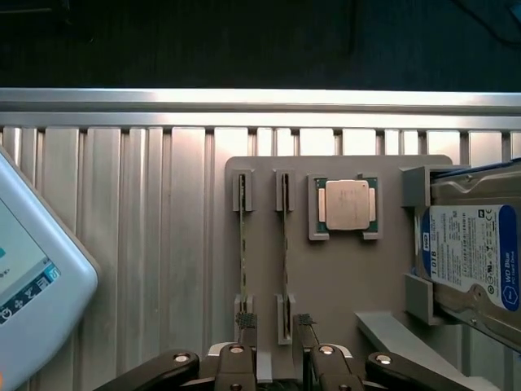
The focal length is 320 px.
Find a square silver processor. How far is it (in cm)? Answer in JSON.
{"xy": [348, 213], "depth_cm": 27.5}
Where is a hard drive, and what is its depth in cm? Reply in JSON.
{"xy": [467, 231], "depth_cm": 21.1}
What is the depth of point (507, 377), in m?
0.296
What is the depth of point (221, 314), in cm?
29.3
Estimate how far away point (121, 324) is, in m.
0.294
